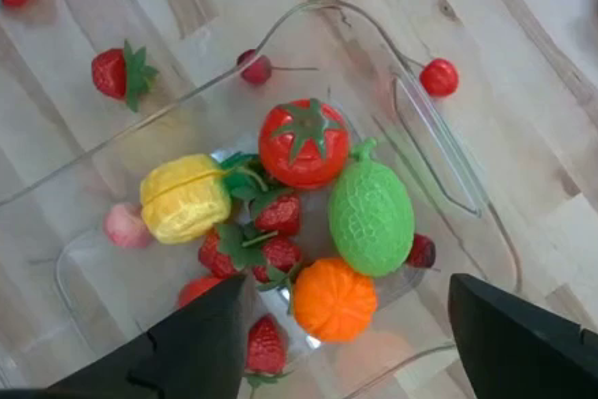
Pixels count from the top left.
> Would the left-right distance between the yellow pepper at column 182, row 191 and the produce-filled tupperware start shrinking if the yellow pepper at column 182, row 191 rolled toward the left of the picture?
yes
> Tap the yellow pepper at column 182, row 191 on its side nearest the produce-filled tupperware. Does it scoot right or left as the camera sees it?
right
